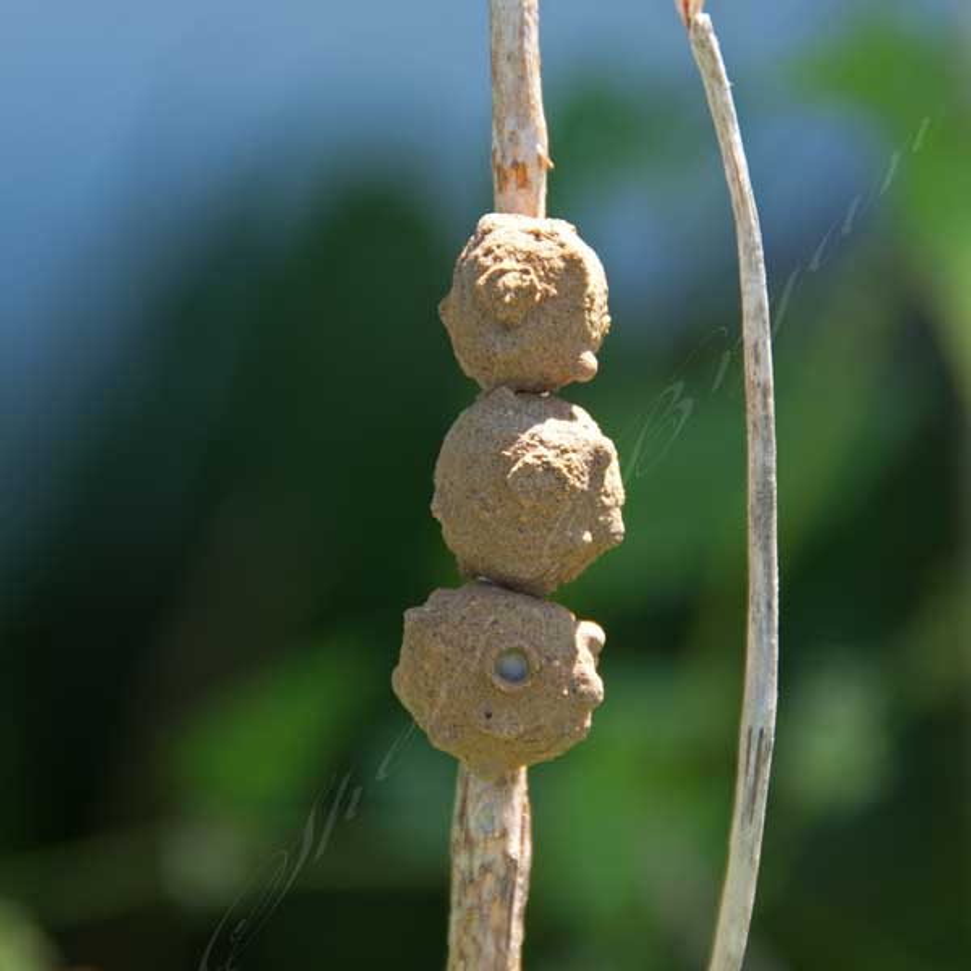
1. How wide must the gripper open to fit around the brown mud ball at [499, 677]? Tell me briefly.
My estimate is 13 mm.
2. gripper aperture needed for the potter wasp nest at [518, 505]? Tell me briefly.
Something like 12 mm.
3. How long is the potter wasp nest at [518, 505] at its longest point? Tell me briefly.
Probably 35 mm.
4. So how far away from us is the potter wasp nest at [518, 505] in this picture? Tell me briefly.
179 mm.
5. The potter wasp nest at [518, 505] to the brown mud ball at [499, 677], how far? Tell me briefly.
Close to 11 mm.
